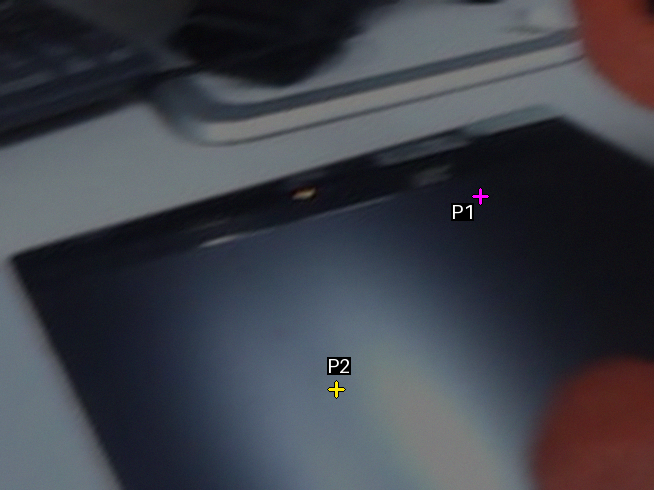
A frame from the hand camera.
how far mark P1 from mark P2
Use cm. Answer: Straight line: 12.1 centimeters.
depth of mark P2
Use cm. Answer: Mark P2 sits about 29.4 centimeters away.
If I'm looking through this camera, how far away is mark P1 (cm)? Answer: Its depth is about 38.5 centimeters.
